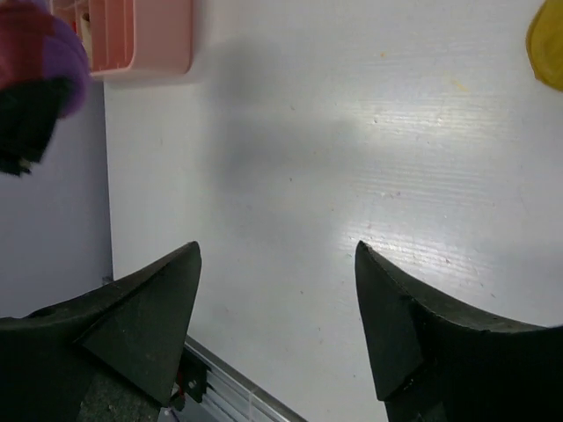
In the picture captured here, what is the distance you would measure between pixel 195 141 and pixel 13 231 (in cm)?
43.8

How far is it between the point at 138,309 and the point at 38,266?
759 mm

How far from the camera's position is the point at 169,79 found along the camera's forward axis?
519mm

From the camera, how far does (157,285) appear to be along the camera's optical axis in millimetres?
101

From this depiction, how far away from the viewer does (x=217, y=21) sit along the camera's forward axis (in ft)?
1.41

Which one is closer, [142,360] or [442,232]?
[142,360]

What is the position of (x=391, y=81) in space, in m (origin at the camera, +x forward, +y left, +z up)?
(0.291, -0.086, 0.108)

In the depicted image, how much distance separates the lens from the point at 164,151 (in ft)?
1.81

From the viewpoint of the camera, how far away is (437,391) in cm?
6.5

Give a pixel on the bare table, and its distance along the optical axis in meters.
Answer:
(352, 132), 0.321 meters

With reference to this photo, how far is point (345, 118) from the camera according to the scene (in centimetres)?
32.4

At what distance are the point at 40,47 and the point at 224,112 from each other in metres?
0.20

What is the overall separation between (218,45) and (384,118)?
0.25 meters

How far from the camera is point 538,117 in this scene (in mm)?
226

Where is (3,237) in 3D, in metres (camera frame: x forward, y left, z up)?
(0.635, 0.529, -0.053)

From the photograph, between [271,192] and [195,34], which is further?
[195,34]

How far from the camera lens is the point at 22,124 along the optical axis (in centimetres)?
30.4

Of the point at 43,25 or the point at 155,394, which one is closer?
the point at 155,394
